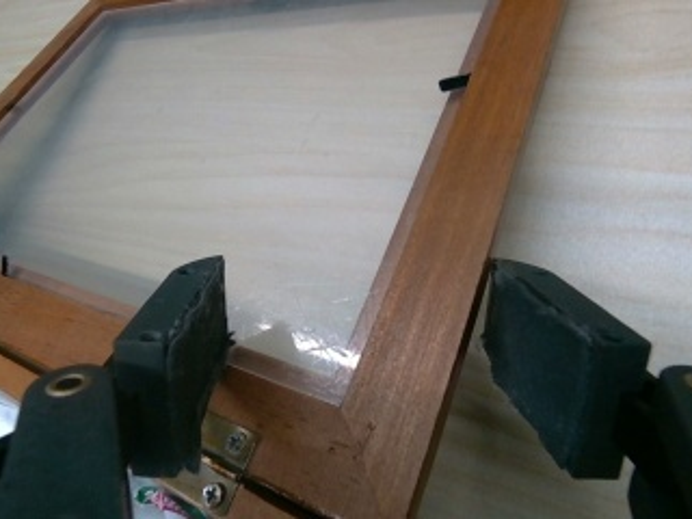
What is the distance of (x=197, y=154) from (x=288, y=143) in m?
0.045

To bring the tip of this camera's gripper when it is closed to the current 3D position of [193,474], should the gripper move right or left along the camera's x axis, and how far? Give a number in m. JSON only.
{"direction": "left", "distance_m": 0.027}

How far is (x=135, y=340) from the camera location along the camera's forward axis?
64 mm

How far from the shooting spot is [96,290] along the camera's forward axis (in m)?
0.191

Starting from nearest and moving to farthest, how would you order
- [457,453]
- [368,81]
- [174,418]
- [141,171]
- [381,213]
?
[174,418]
[457,453]
[381,213]
[368,81]
[141,171]

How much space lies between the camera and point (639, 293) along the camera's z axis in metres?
0.122

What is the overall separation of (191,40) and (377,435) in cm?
23.0

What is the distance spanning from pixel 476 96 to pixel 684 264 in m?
0.068

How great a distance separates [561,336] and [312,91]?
150mm

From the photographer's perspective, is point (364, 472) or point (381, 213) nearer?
point (364, 472)

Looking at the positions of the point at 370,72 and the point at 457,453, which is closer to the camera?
the point at 457,453

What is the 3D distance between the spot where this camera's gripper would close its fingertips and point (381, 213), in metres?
0.051

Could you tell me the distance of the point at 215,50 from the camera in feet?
0.741

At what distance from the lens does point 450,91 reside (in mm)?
164

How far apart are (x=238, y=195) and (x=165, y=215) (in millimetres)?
36

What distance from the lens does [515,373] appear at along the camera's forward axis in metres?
0.084

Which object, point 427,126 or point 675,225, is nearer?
point 675,225

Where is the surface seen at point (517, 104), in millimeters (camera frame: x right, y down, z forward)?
(36, -33, 102)

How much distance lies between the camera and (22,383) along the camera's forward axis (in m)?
0.098

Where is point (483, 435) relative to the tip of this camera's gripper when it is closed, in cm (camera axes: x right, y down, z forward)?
(3.3, 3.9, 0.9)

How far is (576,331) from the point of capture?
0.069 m

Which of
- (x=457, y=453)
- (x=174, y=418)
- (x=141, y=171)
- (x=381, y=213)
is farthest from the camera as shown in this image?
(x=141, y=171)

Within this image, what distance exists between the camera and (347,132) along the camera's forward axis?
17.6 cm

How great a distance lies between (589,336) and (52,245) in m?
0.228

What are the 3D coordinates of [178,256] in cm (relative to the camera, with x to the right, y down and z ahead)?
(-6.6, -0.1, 18.2)

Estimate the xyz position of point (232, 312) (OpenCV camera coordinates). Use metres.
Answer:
(-0.040, 0.019, 0.163)

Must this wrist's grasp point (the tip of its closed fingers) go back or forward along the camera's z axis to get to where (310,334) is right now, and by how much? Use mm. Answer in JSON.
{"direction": "forward", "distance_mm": 37}
